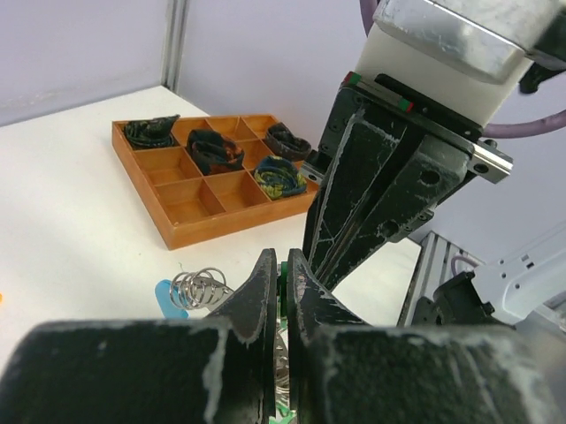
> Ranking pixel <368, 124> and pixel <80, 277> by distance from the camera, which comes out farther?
pixel <80, 277>
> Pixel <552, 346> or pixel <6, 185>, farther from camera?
pixel <552, 346>
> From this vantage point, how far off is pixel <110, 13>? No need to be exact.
about 64 cm
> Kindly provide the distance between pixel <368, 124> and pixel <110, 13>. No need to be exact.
about 71 cm
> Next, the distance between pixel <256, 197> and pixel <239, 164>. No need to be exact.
about 6 cm
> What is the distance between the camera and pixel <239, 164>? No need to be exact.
about 60 cm
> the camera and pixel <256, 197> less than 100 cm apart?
yes
